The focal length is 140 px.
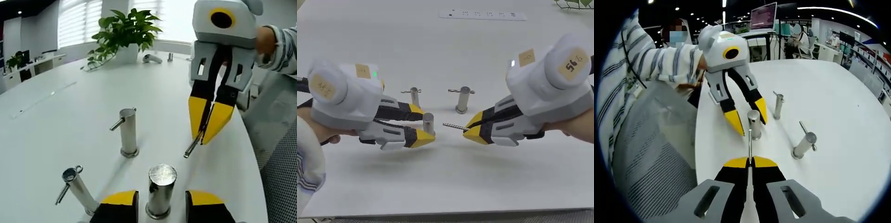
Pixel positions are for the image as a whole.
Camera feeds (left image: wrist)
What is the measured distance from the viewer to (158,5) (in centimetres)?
203.8

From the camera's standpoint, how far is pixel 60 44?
3189mm

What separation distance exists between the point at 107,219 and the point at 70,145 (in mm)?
175

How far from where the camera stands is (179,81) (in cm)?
53.1

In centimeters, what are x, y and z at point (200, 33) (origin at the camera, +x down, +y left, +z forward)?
(-9.8, -6.1, 15.1)

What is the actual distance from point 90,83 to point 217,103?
0.473 meters

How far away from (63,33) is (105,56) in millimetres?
3607

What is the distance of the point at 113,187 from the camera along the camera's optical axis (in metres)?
0.147

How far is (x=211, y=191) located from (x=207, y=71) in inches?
5.62

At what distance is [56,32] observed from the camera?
3049 mm

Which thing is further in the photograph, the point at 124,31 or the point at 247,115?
the point at 124,31

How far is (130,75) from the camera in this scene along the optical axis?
23.37 inches

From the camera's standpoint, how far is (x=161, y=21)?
2.146 metres

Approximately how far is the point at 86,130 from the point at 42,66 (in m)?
3.629

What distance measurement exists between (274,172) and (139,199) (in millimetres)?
235

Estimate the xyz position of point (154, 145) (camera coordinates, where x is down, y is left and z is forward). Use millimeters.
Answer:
(51, -9, 216)

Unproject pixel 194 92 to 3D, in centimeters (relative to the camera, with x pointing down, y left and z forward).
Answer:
(-2.2, -5.1, 15.4)

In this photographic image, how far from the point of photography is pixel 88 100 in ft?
1.181

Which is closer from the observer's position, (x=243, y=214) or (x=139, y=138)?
(x=243, y=214)

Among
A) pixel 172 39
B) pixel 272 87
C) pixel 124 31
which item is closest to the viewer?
pixel 272 87

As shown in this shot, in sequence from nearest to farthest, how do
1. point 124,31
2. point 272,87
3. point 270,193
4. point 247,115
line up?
1. point 270,193
2. point 272,87
3. point 247,115
4. point 124,31

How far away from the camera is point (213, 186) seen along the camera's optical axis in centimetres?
14.6

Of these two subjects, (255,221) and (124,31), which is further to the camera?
(124,31)
